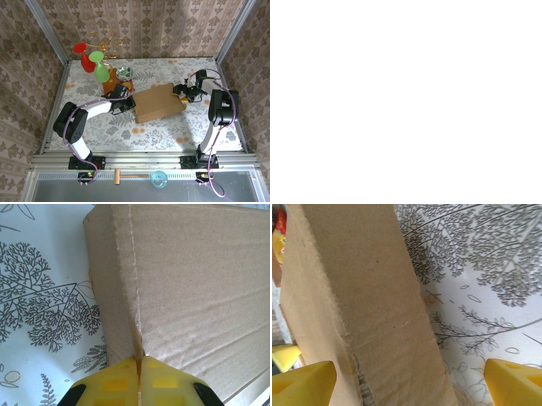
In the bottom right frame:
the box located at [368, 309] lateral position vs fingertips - 2.0 centimetres to the left.
